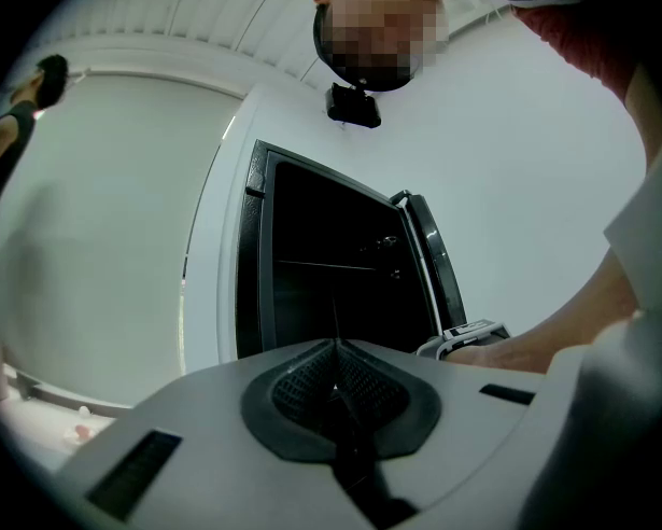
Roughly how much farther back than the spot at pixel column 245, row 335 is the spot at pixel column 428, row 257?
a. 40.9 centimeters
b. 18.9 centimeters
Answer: b. 18.9 centimeters
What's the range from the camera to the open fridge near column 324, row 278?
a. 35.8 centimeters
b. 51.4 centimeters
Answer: b. 51.4 centimeters
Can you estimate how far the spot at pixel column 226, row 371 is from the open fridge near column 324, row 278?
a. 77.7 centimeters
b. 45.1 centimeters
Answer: b. 45.1 centimeters
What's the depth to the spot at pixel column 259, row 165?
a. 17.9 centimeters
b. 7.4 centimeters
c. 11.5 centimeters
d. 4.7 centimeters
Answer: a. 17.9 centimeters
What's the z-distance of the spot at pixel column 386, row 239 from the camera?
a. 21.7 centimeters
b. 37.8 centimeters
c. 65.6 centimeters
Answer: b. 37.8 centimeters
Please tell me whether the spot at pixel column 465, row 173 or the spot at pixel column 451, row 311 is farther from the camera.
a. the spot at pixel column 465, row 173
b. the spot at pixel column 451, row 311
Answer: a. the spot at pixel column 465, row 173
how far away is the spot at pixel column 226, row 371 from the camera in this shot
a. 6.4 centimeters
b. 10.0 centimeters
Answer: a. 6.4 centimeters
